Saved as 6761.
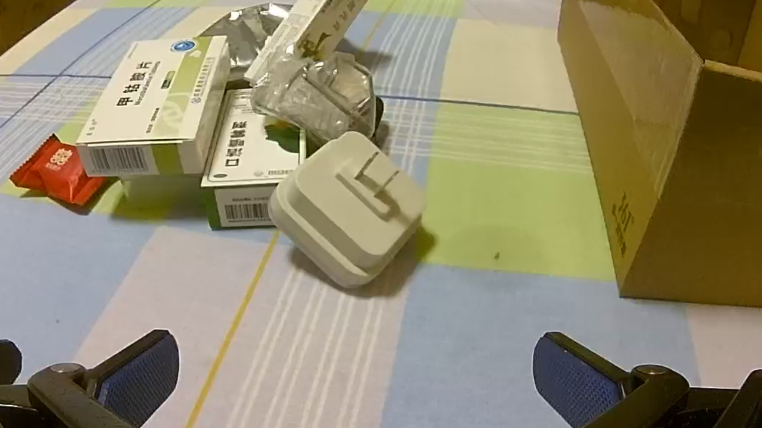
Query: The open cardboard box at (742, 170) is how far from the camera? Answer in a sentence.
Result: Measured from the camera, the open cardboard box at (742, 170) is 7.4 inches away.
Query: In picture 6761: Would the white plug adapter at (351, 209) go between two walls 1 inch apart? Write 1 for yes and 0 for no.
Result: 0
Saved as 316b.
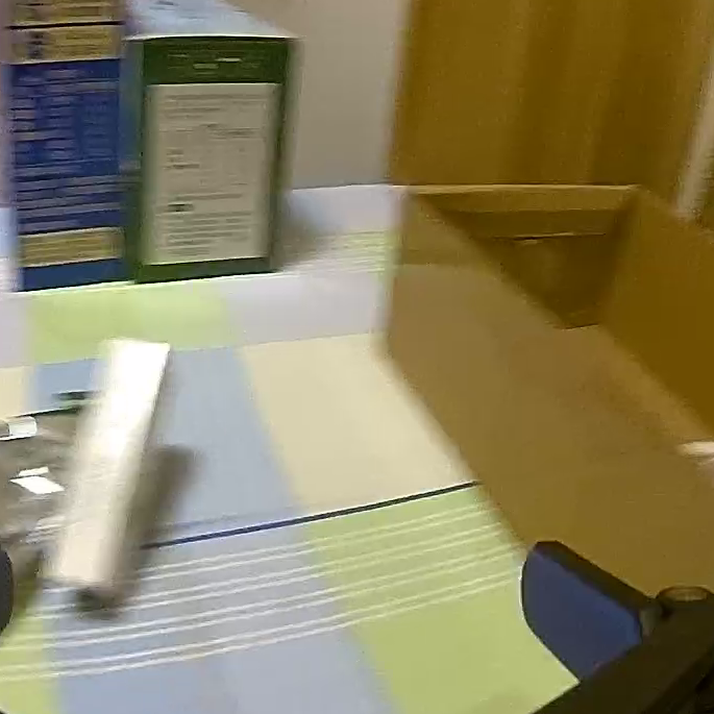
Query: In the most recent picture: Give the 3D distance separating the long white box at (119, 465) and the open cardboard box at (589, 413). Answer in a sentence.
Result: The real-world distance between the long white box at (119, 465) and the open cardboard box at (589, 413) is approximately 8.7 inches.
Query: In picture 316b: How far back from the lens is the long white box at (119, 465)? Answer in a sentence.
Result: The long white box at (119, 465) appears at a camera distance of 14.2 inches.
